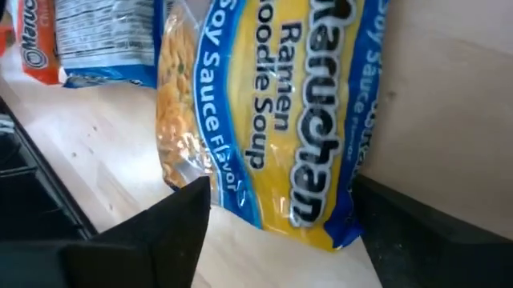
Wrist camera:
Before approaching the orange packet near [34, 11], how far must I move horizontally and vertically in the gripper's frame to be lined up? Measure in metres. 0.163 metres left, 0.079 metres up
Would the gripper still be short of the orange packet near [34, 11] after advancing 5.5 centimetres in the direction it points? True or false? true
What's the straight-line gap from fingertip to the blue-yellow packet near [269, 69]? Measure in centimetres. 4.9 centimetres
